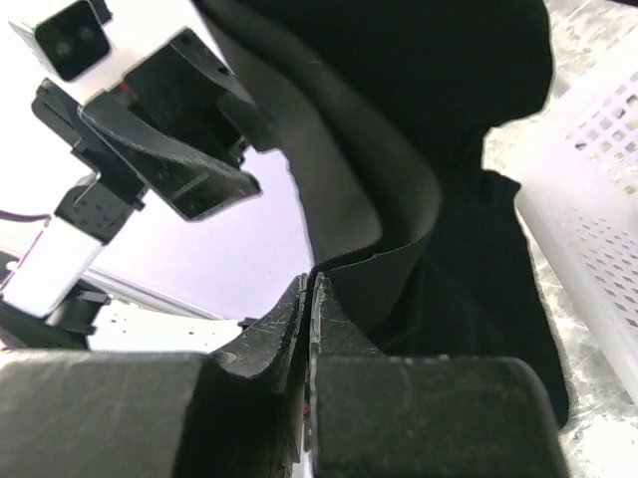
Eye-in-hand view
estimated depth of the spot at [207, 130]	29.4 cm.
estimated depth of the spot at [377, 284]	15.2 cm.
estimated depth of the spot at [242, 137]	31.0 cm.
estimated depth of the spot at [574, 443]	27.5 cm.
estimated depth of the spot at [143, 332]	52.8 cm.
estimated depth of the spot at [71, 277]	43.6 cm.
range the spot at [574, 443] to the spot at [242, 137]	33.3 cm.
